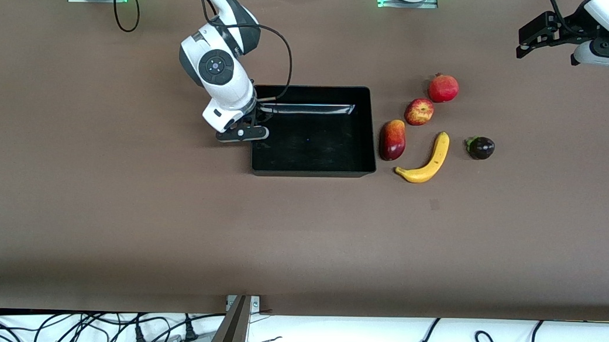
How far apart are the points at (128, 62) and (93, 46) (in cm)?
12.9
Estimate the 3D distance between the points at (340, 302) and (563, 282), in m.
0.579
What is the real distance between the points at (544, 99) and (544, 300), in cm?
57.2
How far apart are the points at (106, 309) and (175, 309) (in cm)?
17.1
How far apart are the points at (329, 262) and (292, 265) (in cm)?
9.7
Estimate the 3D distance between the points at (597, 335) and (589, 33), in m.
0.863
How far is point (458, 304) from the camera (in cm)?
96.6
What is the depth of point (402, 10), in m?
1.243
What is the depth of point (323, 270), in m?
0.993
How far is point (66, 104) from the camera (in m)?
1.141
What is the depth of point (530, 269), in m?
0.993
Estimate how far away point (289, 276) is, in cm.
98.5
